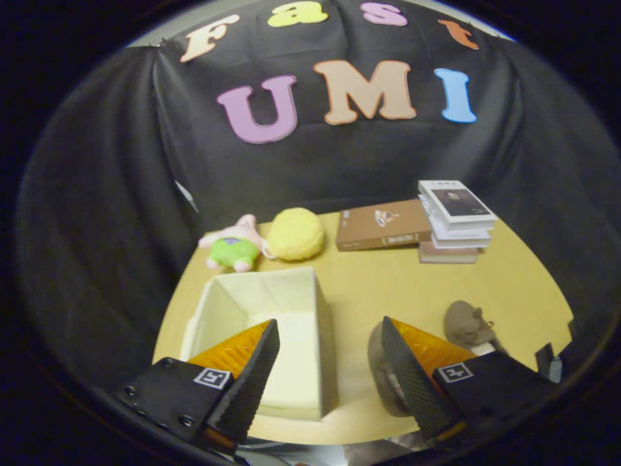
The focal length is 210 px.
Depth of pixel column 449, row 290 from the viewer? Pixel column 449, row 290 sits about 403 mm away.
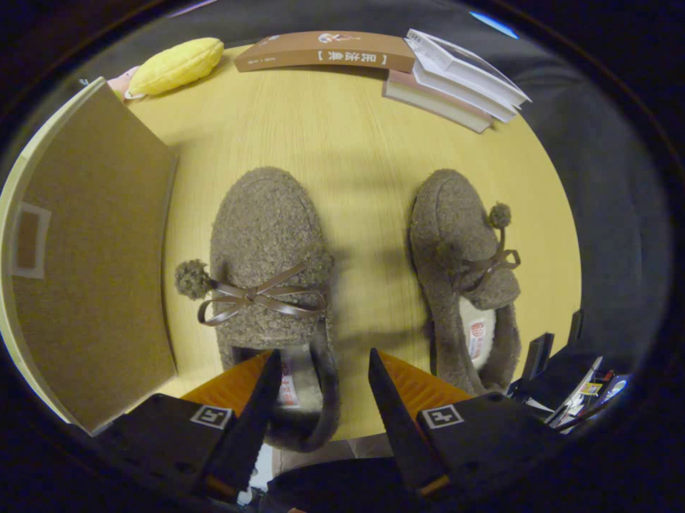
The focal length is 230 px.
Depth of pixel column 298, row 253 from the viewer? Pixel column 298, row 253 sits about 131 mm away.
